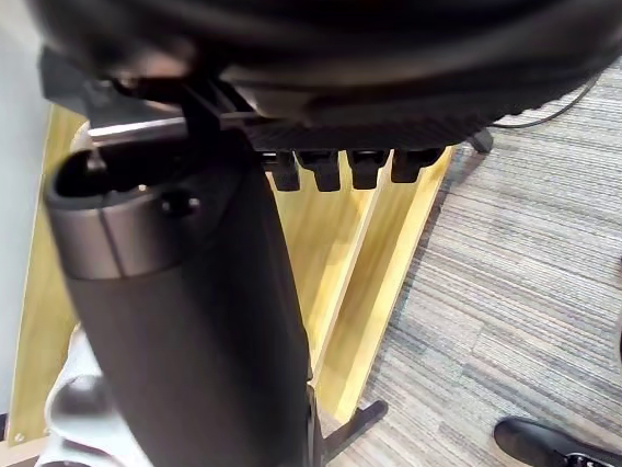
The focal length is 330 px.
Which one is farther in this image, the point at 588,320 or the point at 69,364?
the point at 588,320

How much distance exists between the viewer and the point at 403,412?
606 millimetres

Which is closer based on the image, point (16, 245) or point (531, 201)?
point (16, 245)

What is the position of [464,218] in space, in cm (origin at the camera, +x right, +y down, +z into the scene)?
(26.6, -2.6, 55.1)

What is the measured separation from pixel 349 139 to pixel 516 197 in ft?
1.788

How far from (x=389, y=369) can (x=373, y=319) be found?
154 mm

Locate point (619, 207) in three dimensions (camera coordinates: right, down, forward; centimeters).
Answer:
(42.5, -3.6, 42.5)

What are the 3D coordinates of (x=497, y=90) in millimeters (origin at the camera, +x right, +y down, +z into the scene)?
(28, -21, 47)

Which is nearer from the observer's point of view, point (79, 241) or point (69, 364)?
point (79, 241)

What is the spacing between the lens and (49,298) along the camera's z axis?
1.182 feet

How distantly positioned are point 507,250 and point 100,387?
0.556 m

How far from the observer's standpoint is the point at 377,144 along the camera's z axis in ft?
0.221

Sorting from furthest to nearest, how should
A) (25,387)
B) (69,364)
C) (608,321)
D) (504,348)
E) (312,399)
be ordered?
(504,348)
(608,321)
(25,387)
(69,364)
(312,399)

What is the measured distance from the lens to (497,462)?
0.508 metres

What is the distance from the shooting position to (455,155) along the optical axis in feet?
1.855

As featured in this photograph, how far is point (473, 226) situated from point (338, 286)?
0.303 meters

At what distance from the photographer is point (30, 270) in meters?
0.339

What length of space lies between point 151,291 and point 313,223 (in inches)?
12.70

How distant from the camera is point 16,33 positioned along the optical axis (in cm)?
29.0

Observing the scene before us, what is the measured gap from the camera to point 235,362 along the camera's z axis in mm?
53

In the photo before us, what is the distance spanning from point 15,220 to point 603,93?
29.06 inches

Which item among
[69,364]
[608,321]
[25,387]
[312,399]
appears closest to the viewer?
[312,399]

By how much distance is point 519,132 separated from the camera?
19.86 inches
